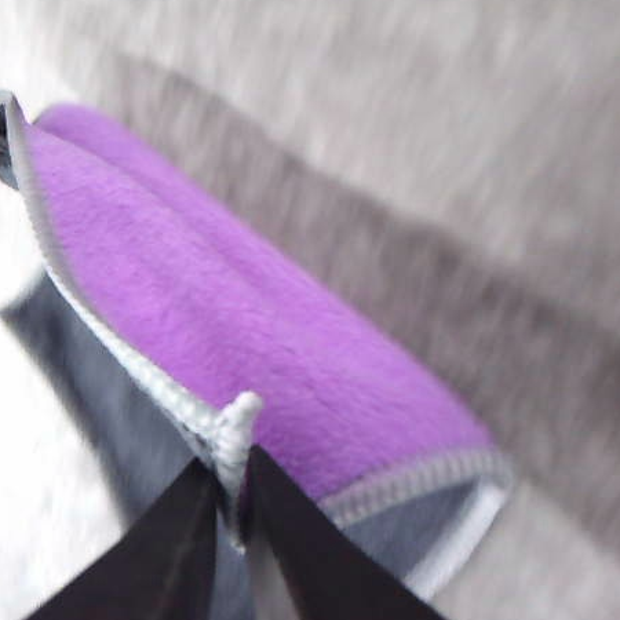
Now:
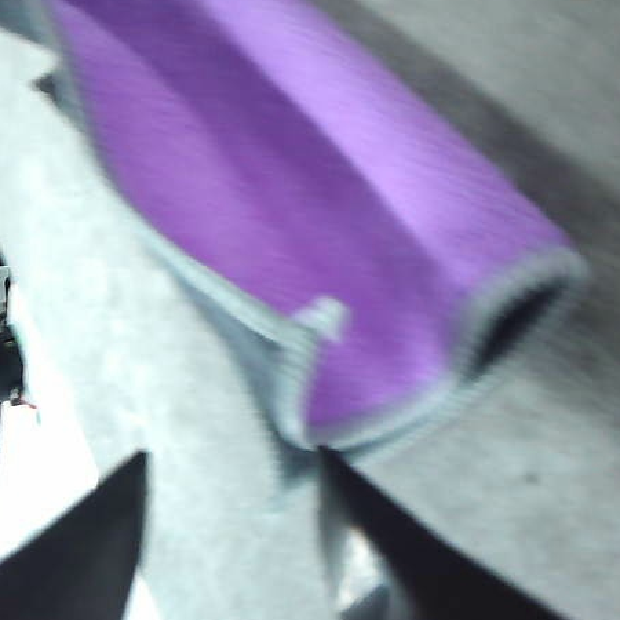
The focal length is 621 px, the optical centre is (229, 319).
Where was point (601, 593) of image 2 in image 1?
out of view
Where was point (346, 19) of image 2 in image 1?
hidden
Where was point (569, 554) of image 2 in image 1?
out of view
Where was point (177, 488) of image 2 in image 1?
out of view
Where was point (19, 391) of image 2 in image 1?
out of view
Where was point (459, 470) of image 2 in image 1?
out of view
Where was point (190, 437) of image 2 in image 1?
out of view
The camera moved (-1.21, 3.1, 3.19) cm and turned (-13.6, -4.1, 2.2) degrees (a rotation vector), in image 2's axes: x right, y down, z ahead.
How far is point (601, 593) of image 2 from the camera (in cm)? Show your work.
In image 1: out of view, so can't triangulate
Depth: about 12.6 cm
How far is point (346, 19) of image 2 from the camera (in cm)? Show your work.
In image 1: hidden, so can't triangulate
Depth: about 16.0 cm
